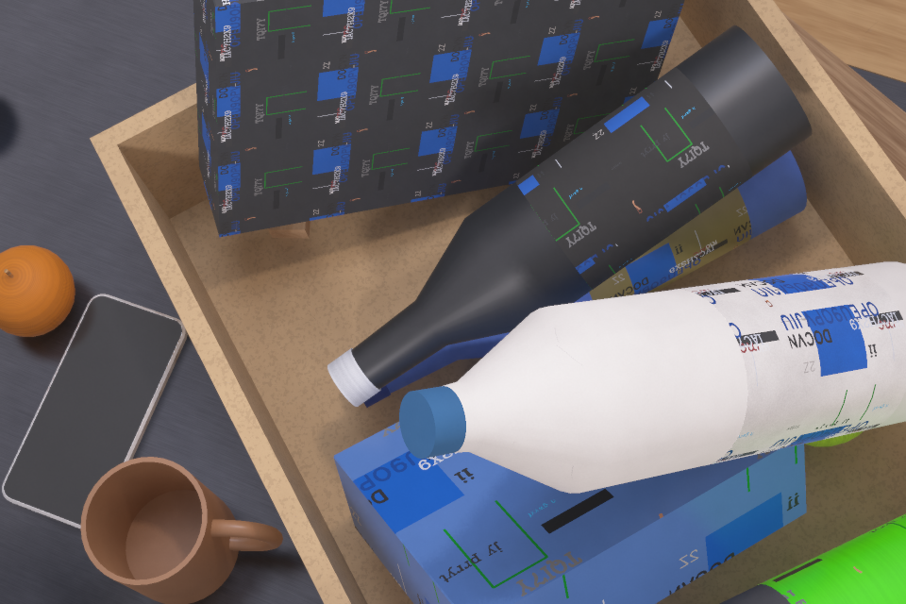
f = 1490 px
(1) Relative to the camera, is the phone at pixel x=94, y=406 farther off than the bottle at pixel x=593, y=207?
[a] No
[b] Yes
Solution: [b] Yes
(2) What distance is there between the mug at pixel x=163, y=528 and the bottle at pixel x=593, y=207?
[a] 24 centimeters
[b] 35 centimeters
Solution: [b] 35 centimeters
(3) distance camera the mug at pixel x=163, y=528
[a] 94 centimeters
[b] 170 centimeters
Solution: [a] 94 centimeters
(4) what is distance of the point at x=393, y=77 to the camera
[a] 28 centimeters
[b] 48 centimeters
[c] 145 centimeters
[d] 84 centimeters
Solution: [d] 84 centimeters
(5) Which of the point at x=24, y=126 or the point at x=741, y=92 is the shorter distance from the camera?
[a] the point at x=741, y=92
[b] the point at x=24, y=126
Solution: [a] the point at x=741, y=92
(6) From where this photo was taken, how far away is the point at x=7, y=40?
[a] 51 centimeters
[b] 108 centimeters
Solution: [b] 108 centimeters
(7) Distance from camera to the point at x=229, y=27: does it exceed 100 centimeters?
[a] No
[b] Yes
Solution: [a] No
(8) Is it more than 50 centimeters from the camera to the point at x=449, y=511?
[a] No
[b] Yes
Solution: [b] Yes
